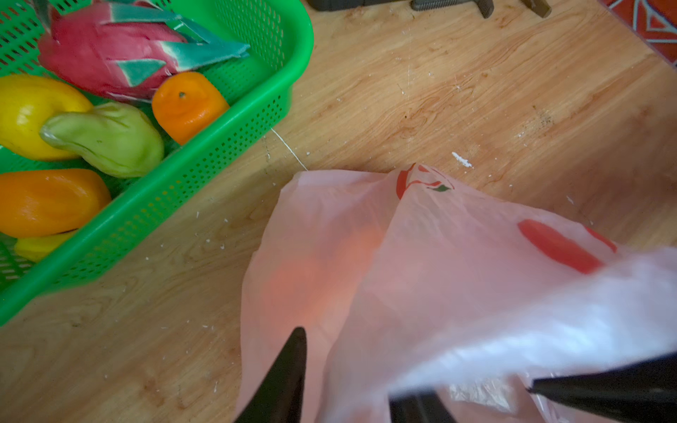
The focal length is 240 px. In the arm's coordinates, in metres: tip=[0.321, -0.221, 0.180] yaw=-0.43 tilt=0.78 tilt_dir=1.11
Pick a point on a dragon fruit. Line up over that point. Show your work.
Dragon fruit: at (109, 58)
Spot straight below the gripper: (337, 307)
Gap right in the image ≈ -0.224 m
Gap up in the image ≈ 0.219 m
Image right, in the arm's axes = (cos(yaw), sin(yaw)) = (cos(-0.43), sin(-0.43)) = (0.909, -0.417)
Image up, in the arm's axes = (-sin(yaw), cos(yaw)) = (0.417, 0.909)
Move = gap right × image right + gap up × image up = -0.224 × (0.909, -0.417) + 0.219 × (0.417, 0.909) = (-0.112, 0.292) m
Goal = tip + move = (0.321, -0.221) + (-0.112, 0.292) = (0.209, 0.071) m
Distance to move = √((-0.112)² + 0.292²) = 0.313 m
Lined up before moving (within 0.02 m)? 0.313 ≥ 0.02, so no
